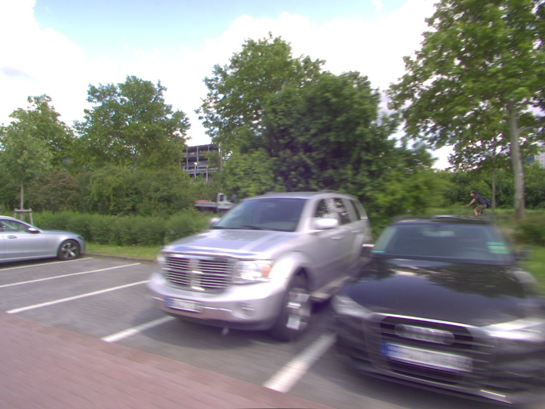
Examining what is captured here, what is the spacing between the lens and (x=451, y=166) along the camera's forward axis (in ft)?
113

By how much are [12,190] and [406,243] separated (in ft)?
92.4

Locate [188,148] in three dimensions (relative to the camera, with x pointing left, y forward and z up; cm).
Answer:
(864, 3467, 560)

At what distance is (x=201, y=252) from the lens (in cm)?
373

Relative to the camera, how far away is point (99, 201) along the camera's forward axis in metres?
21.2

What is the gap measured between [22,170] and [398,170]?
563 inches

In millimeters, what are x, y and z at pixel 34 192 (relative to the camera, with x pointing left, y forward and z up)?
(15888, 22530, 749)

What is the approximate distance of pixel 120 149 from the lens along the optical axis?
93.7 feet

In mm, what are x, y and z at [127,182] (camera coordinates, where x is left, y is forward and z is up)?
(8076, 18702, 1145)

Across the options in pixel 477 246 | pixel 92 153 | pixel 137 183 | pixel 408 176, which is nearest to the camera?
pixel 477 246

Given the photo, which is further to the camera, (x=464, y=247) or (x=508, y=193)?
(x=508, y=193)

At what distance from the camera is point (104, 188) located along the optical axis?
18.1 m

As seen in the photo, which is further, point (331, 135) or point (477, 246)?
point (331, 135)

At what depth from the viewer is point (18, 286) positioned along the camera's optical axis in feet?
23.2

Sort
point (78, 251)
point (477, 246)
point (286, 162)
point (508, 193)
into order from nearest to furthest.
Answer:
1. point (477, 246)
2. point (78, 251)
3. point (286, 162)
4. point (508, 193)

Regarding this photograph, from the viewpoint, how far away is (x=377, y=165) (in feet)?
38.9

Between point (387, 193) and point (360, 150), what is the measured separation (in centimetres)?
219

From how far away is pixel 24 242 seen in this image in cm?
973

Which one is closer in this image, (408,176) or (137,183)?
(408,176)

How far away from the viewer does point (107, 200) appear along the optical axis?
18336mm

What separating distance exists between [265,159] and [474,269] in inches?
409

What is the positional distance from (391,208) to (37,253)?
38.4 ft

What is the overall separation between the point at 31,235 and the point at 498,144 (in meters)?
37.8
